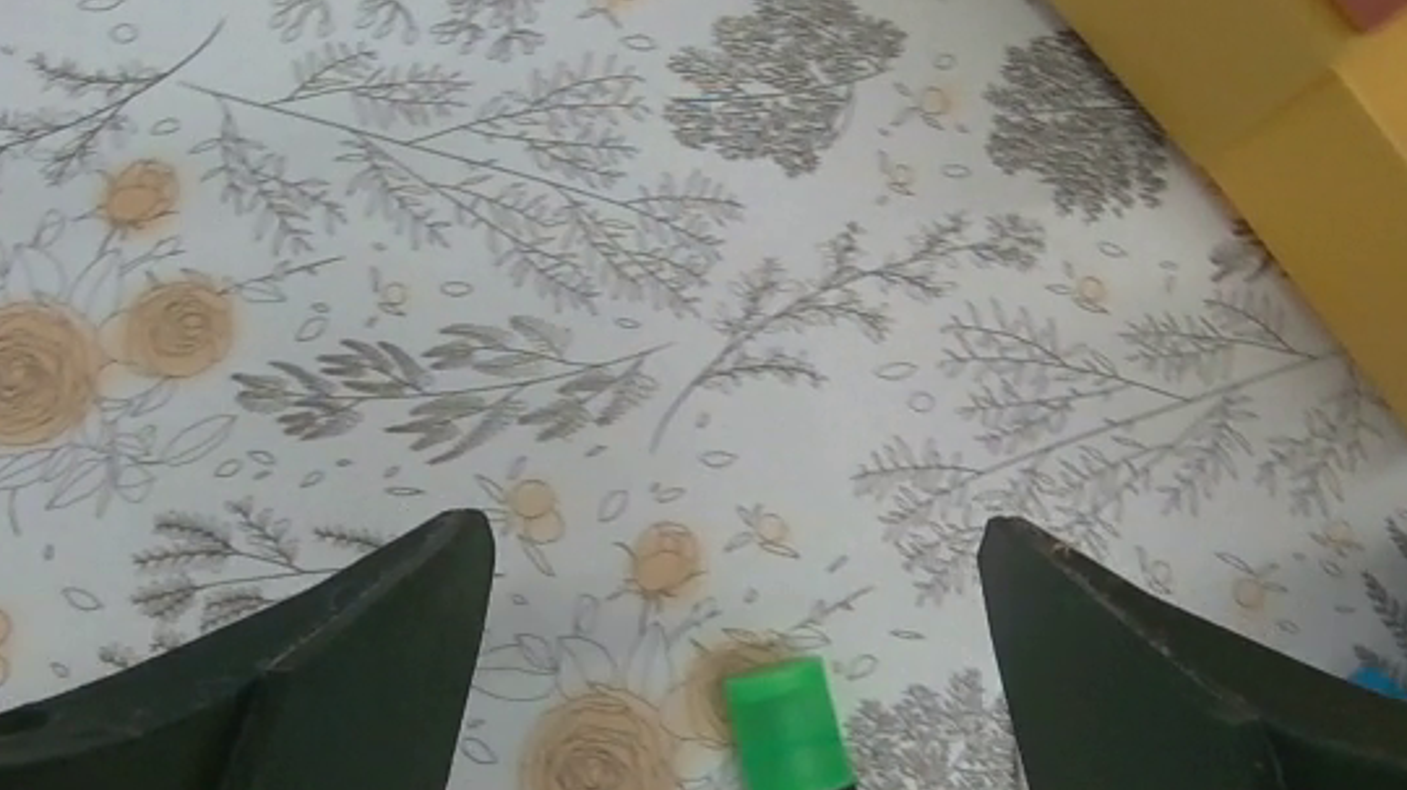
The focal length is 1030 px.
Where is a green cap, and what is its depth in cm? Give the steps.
Position in the image: (795, 760)
Endpoints: (739, 747), (837, 720)
Apparent span = √((837 − 739)² + (747 − 720)²) = 102 px
Actual span ≈ 2.5 cm
Distance = focal length × actual span ÷ apparent span = 1030 × 2.5 ÷ 102 = 25.2 cm
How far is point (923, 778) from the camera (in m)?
0.270
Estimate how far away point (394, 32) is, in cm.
29.0
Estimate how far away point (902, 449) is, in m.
0.284
